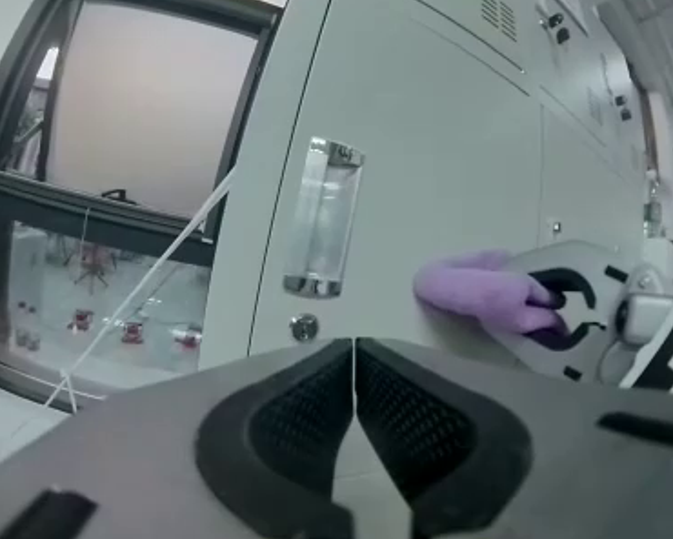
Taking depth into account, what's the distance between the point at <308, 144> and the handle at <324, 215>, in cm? about 5.0 cm
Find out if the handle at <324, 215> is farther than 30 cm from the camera no
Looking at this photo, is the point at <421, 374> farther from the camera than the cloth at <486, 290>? no
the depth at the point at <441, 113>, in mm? about 203 mm
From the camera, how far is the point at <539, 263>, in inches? about 6.9 in
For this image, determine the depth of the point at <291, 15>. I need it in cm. about 14.6 cm
